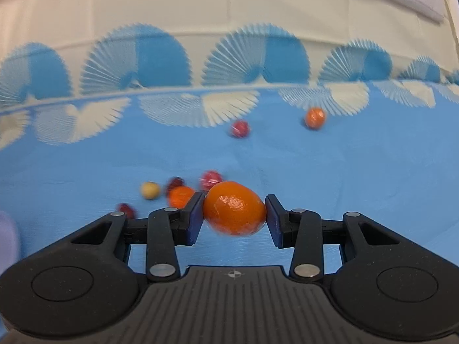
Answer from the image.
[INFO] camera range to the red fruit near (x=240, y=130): 428 millimeters
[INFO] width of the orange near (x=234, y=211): 34 millimeters
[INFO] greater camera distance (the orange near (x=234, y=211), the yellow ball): The yellow ball
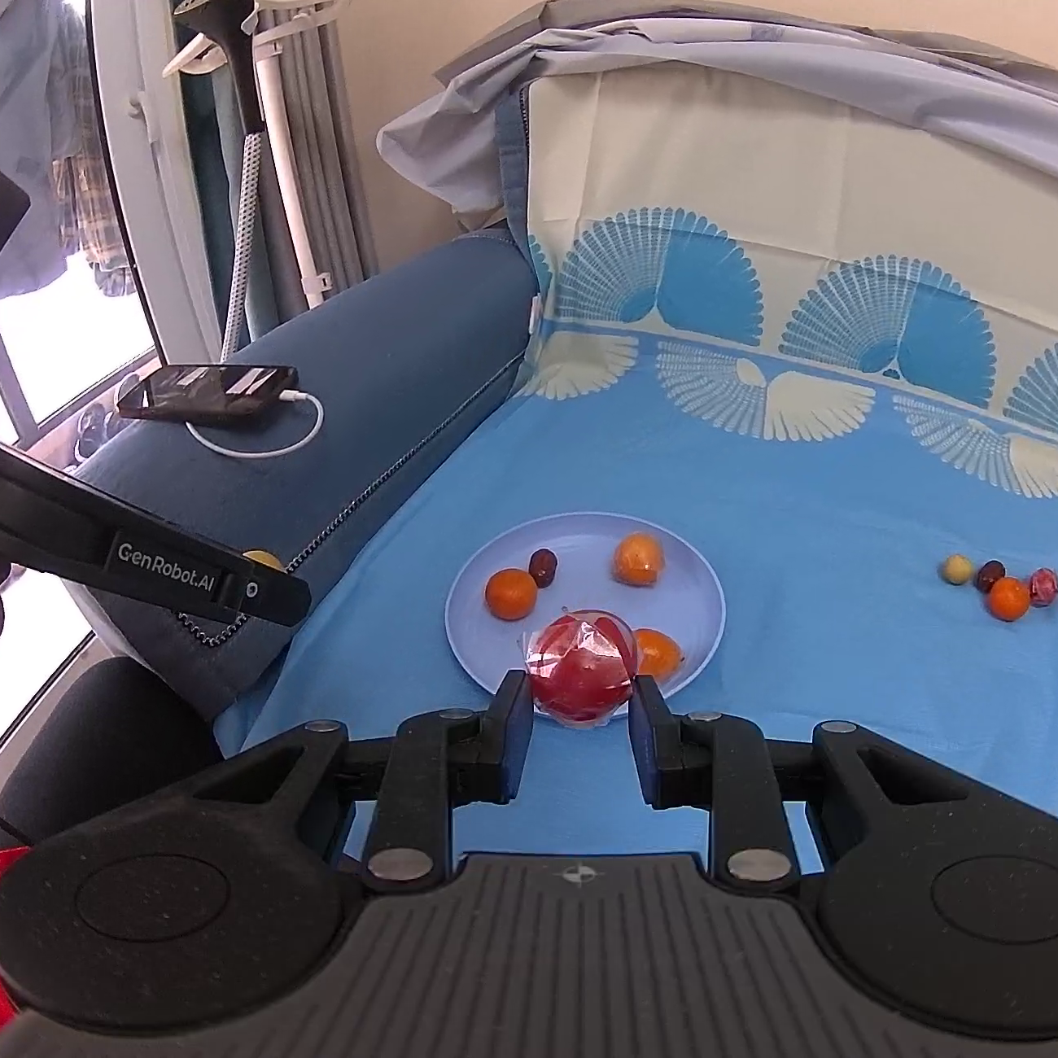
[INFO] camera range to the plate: 447 millimeters
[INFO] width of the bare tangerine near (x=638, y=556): 39 millimeters
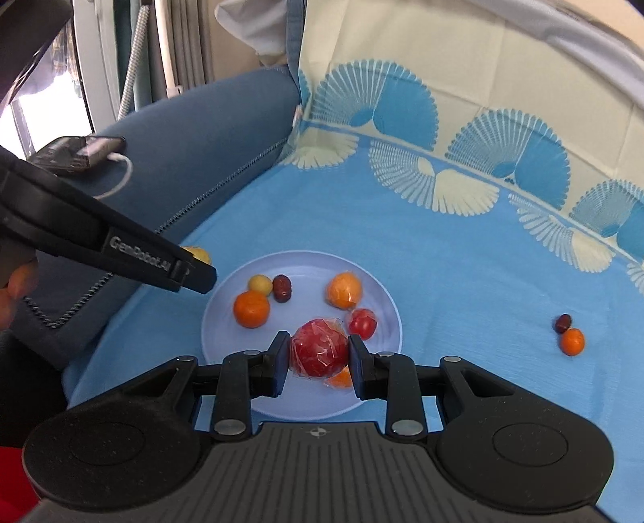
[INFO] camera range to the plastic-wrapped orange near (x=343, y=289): 318 millimeters
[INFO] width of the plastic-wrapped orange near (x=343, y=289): 37 millimeters
